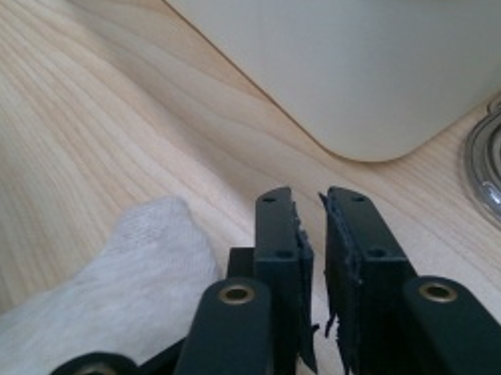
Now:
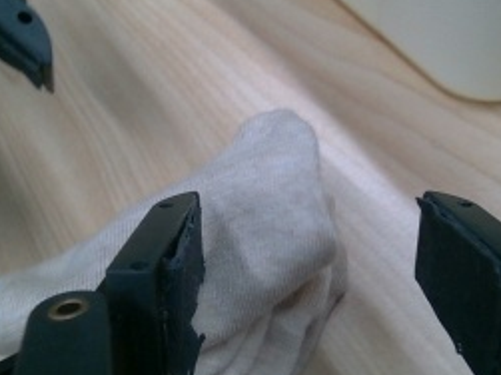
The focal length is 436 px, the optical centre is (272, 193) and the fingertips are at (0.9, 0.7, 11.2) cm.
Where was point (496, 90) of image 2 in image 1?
[376, 152]
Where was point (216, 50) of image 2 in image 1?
[110, 112]
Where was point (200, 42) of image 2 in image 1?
[94, 103]
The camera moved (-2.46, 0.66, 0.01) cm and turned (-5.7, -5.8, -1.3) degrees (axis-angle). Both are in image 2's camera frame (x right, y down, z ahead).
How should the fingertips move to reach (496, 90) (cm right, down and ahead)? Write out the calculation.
Same point in image 1: (376, 152)
Lens distortion: small
Corrected for the turn = (376, 152) rotated by (5.7, 5.8, 1.3) degrees = (427, 109)
Shift in x = 427 - 496 = -69 px
Pixels from centre = 427 - 272 = 155 px
Depth = (focal length · move right - pixels from centre · move ahead) / shift = (436 · (-2.46) - 155 · 0.01) / (-69) = (-1072.56 - 1.55) / (-69) = -1074.11 / (-69) = 15.6 cm
Right of the camera = (x - centre x) · depth / focal length = (496 - 272) · 15.6 / 436 = 8.0 cm
Down from the camera = (y - centre y) · depth / focal length = (90 - 193) · 15.6 / 436 = -3.7 cm
From the fingertips = (right, down, depth) - fingertips = (8.0, -3.7, 15.6) - (0.9, 0.7, 11.2) = (7.1, -4.4, 4.4) cm
Would closing now pinch that exact spot? no
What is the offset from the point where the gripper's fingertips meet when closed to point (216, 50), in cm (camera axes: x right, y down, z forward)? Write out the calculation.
Same point in image 1: (110, 112)
Lens distortion: small
Corrected for the turn = (110, 112) rotated by (5.7, 5.8, 1.3) degrees = (158, 66)
Shift in x = 158 - 216 = -58 px
Pixels from centre = 158 - 272 = -114 px
Depth = (focal length · move right - pixels from centre · move ahead) / shift = (436 · (-2.46) - (-114) · 0.01) / (-58) = (-1072.56 - (-1.14)) / (-58) = -1071.42 / (-58) = 18.5 cm
Right of the camera = (x - centre x) · depth / focal length = (216 - 272) · 18.5 / 436 = -2.4 cm
Down from the camera = (y - centre y) · depth / focal length = (50 - 193) · 18.5 / 436 = -6.1 cm
From the fingertips = (right, down, depth) - fingertips = (-2.4, -6.1, 18.5) - (0.9, 0.7, 11.2) = (-3.3, -6.8, 7.3) cm
Would closing now pinch that exact spot? no
